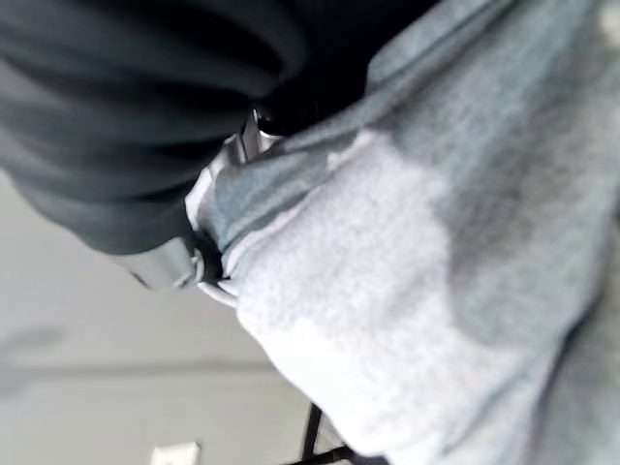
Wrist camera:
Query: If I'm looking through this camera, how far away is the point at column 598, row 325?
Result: Roughly 0.075 m
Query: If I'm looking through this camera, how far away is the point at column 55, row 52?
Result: Roughly 0.048 m
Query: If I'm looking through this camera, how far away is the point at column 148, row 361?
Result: Roughly 0.571 m
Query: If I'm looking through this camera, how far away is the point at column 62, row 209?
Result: Roughly 0.083 m
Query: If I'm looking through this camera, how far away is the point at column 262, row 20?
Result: Roughly 0.058 m
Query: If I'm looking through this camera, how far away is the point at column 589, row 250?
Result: Roughly 0.074 m
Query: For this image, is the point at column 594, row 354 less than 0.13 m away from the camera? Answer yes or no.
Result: Yes
